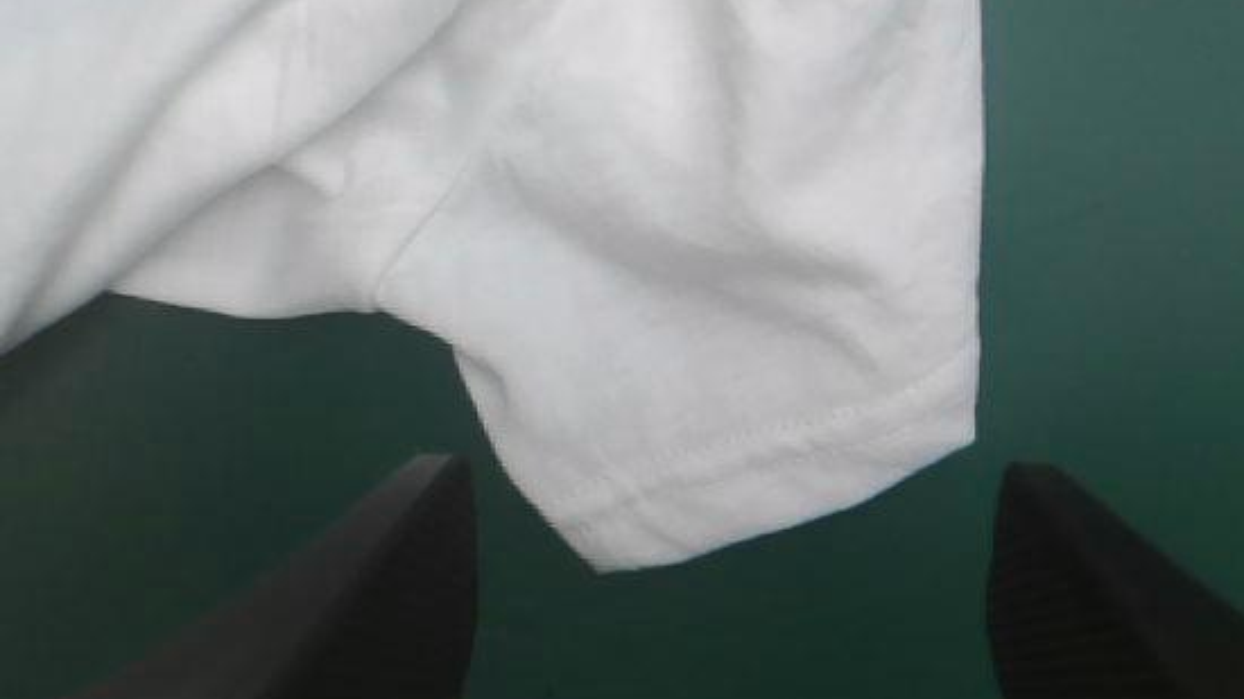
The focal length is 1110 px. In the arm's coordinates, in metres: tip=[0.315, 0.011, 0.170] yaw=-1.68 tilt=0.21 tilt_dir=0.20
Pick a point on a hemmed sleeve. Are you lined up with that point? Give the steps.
Hemmed sleeve: pixel (747, 256)
Spot straight below the gripper: (757, 346)
Gap right in the picture: about -0.002 m
Gap up in the picture: about 0.017 m
Picture right, in the arm's axes = (cos(yaw), sin(yaw)) = (cos(-1.68), sin(-1.68)) = (-0.109, -0.994)
Picture up, in the arm's axes = (-sin(yaw), cos(yaw)) = (0.994, -0.109)
Move = gap right * picture right + gap up * picture up = -0.002 * (-0.109, -0.994) + 0.017 * (0.994, -0.109) = (0.017, 0.000) m
Target = tip + move = (0.315, 0.011) + (0.017, 0.000) = (0.332, 0.011) m
Length of the move = sqrt(0.017^2 + 0.000^2) = 0.017 m
Lined up (within 0.02 m)? 0.017 < 0.02, so yes
